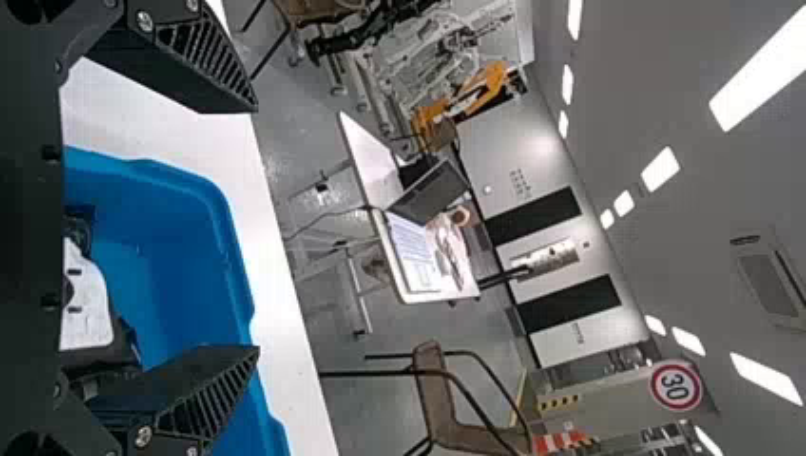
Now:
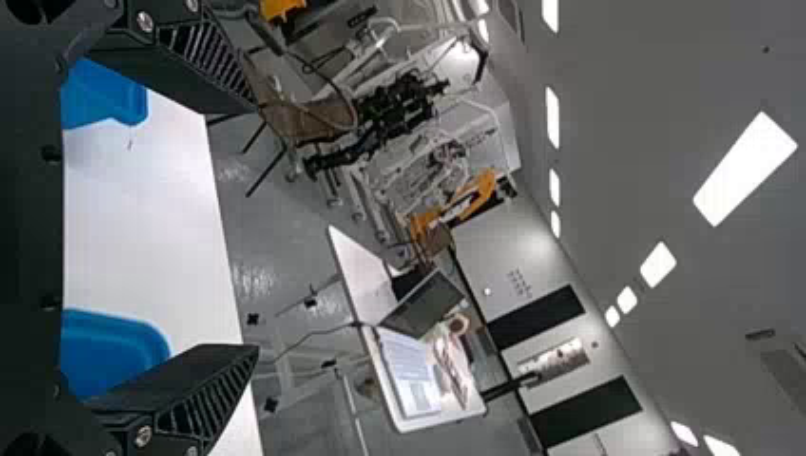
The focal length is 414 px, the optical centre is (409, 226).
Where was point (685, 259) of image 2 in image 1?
[689, 166]
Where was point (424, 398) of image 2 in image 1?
[427, 277]
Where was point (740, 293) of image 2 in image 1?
[735, 200]
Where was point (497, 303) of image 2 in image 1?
[496, 201]
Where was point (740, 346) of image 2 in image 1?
[723, 251]
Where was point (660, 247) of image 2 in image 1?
[665, 153]
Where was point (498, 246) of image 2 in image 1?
[503, 144]
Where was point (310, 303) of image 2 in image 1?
[321, 187]
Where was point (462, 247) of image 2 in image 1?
[466, 144]
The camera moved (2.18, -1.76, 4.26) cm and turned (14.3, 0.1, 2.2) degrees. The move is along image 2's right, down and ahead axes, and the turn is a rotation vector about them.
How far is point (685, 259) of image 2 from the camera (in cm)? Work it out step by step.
Same point in image 1: (689, 166)
Lens distortion: small
With the camera's turn undone = (689, 166) rotated by (-14.3, -0.1, -2.2) degrees = (685, 259)
Disparity in x = 685 - 685 = 0 px, too small to triangulate
Depth by eye ~ 411.9 cm
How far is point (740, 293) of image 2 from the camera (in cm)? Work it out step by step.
Same point in image 1: (735, 200)
Lens distortion: small
With the camera's turn undone = (735, 200) rotated by (-14.3, -0.1, -2.2) degrees = (738, 291)
Disparity in x = 738 - 740 = -2 px, too small to triangulate
Depth by eye ~ 346.6 cm
